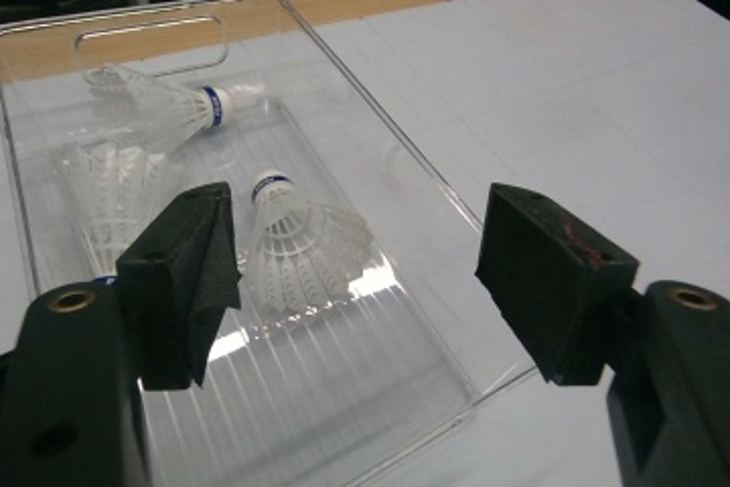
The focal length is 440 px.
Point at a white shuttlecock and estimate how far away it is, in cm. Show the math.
Pixel: (120, 185)
Edge pixels: (71, 218), (185, 174)
Span in the image = sqrt((185 - 71)^2 + (218 - 174)^2) = 122 px
Physical span: about 5.5 cm
Depth = focal length * physical span / span in the image = 440 * 5.5 / 122 = 19.8 cm
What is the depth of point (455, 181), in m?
0.299
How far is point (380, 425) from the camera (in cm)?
20.2
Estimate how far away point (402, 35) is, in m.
0.398
